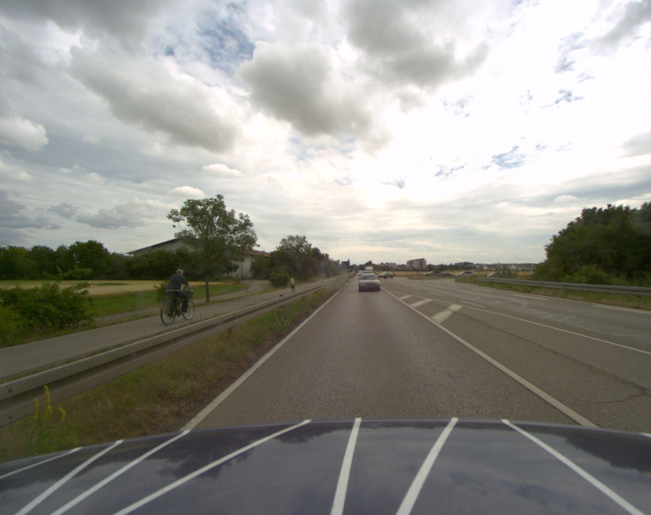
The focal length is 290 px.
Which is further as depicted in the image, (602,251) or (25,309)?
(602,251)

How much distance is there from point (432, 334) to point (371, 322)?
7.99ft

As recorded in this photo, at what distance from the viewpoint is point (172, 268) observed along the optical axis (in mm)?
55851

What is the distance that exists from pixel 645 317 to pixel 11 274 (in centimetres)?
8607

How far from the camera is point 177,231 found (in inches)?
706

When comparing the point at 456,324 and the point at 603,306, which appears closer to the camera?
the point at 456,324

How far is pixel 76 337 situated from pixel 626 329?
15.3 m

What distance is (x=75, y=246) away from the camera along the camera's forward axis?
60.2 meters

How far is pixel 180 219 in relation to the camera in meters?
17.8

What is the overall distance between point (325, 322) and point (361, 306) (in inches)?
173

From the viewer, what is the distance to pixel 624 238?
20210mm

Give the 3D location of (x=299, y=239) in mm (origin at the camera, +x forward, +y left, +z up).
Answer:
(52552, 4129, 3157)

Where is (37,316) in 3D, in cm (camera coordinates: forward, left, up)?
(941, 836, -178)

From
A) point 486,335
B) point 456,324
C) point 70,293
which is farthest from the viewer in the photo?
point 70,293

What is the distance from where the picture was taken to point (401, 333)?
727 centimetres

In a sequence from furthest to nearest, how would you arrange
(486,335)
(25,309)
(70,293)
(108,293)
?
1. (108,293)
2. (70,293)
3. (25,309)
4. (486,335)

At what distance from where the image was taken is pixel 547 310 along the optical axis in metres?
9.82

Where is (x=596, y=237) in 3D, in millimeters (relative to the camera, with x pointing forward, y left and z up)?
(20276, -21508, 1603)

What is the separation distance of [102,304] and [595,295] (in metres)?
30.1

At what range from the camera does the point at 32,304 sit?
937 centimetres

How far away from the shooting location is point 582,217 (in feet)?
109

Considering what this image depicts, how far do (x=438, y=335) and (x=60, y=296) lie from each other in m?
12.5

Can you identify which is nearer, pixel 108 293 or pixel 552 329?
pixel 552 329
